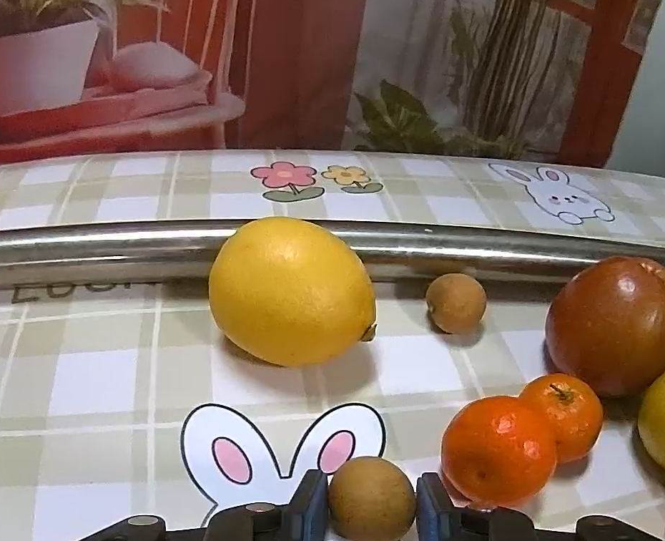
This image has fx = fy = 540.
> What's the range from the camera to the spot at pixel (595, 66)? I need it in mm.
575 millimetres
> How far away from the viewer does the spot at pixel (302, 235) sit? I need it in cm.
18.9 centimetres
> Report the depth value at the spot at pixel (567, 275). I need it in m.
0.254 metres
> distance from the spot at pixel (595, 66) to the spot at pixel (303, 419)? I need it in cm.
60.3 centimetres
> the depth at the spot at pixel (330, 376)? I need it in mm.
204 millimetres
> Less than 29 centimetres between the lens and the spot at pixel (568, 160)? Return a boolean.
false
